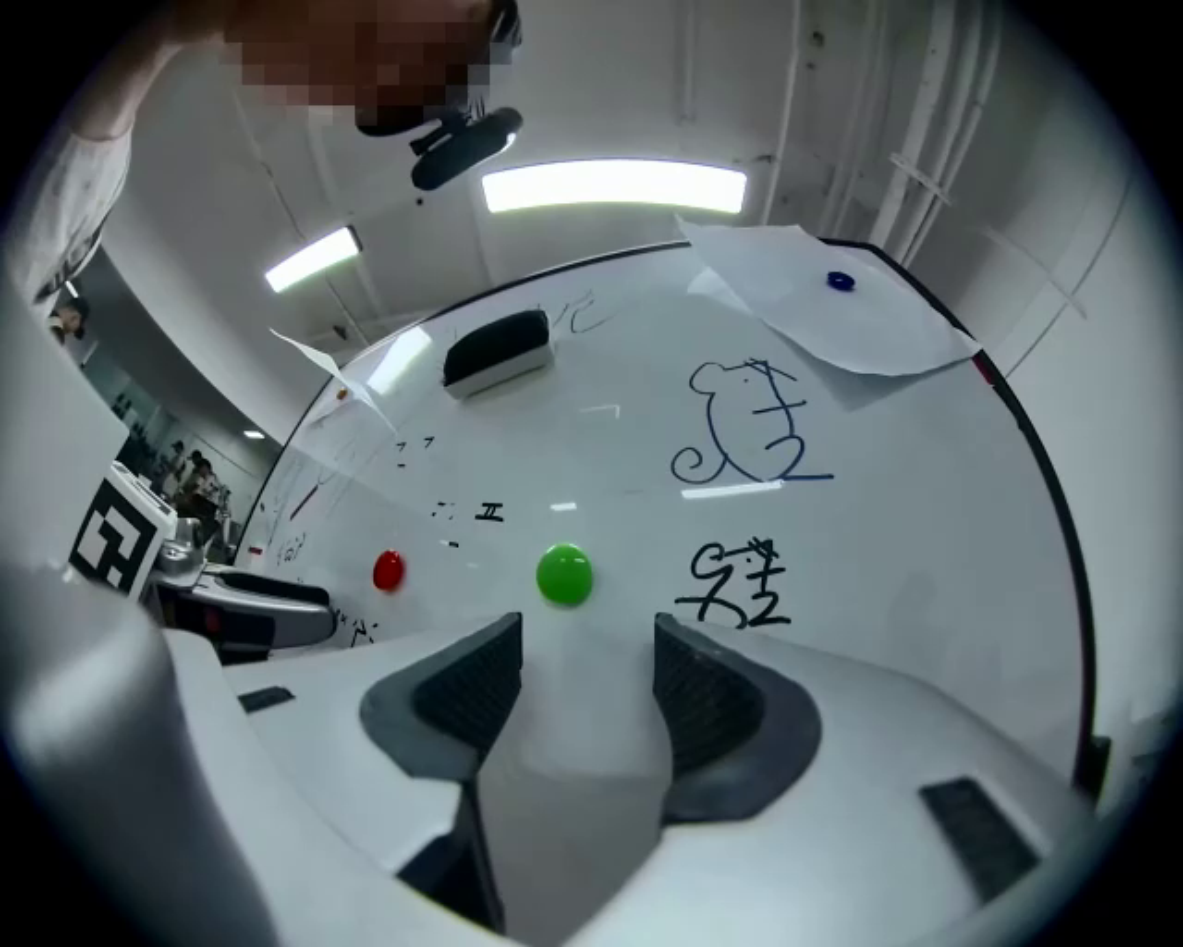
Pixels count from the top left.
Operator: Width of the green round magnet near column 564, row 578 please. Reply in plain English.
Robot: For the green round magnet near column 564, row 578, the width is 1.1 inches.
Operator: Tell me the distance from the viewpoint to the black eraser. Reply in plain English.
Robot: The distance between the camera and the black eraser comes out to 9.0 inches.
Operator: Checking: how far is the red round magnet near column 387, row 568 from the green round magnet near column 564, row 578? Reply in plain English.
Robot: Straight-line distance, the red round magnet near column 387, row 568 to the green round magnet near column 564, row 578: 5.5 inches.
